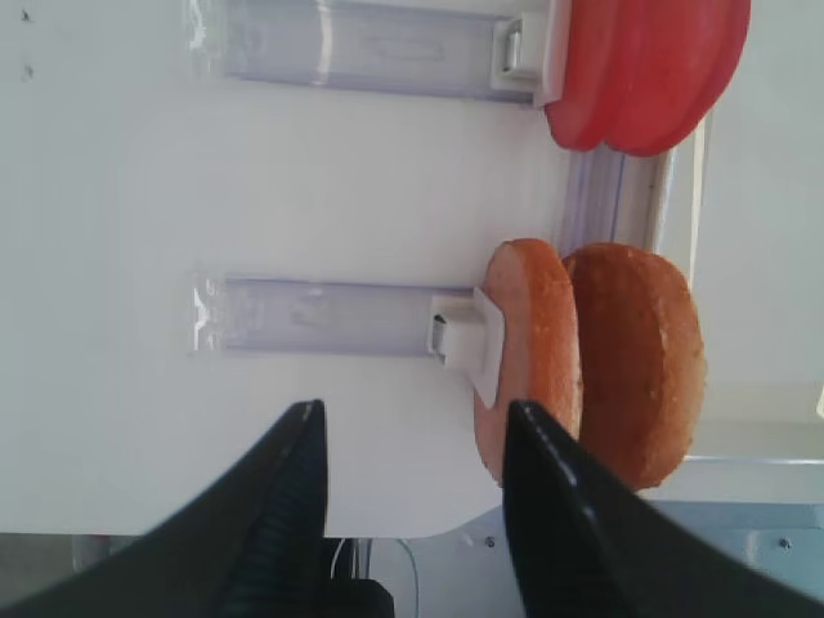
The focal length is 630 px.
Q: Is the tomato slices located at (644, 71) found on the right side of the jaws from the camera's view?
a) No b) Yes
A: b
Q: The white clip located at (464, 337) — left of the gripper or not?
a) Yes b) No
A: b
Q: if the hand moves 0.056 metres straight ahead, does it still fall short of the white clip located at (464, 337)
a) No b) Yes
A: b
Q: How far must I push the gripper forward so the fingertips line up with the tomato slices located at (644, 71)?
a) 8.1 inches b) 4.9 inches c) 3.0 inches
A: b
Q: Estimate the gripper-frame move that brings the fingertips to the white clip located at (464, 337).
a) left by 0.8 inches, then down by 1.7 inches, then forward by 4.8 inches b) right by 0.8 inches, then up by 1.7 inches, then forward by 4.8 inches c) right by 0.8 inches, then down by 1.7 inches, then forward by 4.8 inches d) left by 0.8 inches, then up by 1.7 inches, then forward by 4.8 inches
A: c
